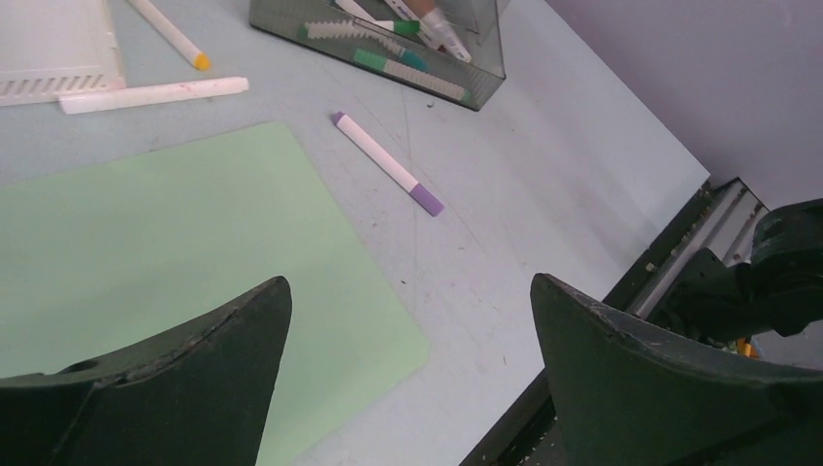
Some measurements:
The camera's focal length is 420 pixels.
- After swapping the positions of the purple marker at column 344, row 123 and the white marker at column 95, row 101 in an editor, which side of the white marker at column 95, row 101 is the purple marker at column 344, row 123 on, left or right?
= left
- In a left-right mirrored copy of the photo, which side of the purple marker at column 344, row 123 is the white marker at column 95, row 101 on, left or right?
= right
